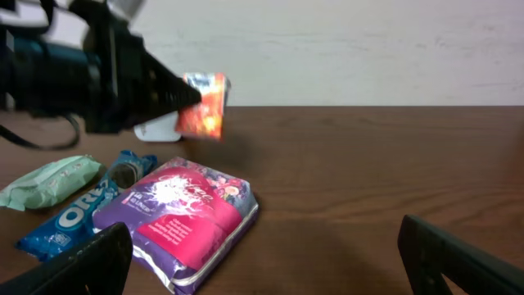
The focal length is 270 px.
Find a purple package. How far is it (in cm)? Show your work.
Location: (186, 210)
Edge pixels: (138, 261), (215, 170)
Span in the image = √((215 − 138)² + (261 − 170)²) = 119 px
Actual span ≈ 12.0 cm
Depth = focal length × actual span / span in the image = 270 × 12.0 / 119 = 27.2 cm
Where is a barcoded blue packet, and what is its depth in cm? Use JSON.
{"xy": [66, 229], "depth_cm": 27.6}
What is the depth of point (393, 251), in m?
0.28
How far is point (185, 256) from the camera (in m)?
0.22
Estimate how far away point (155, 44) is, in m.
0.55
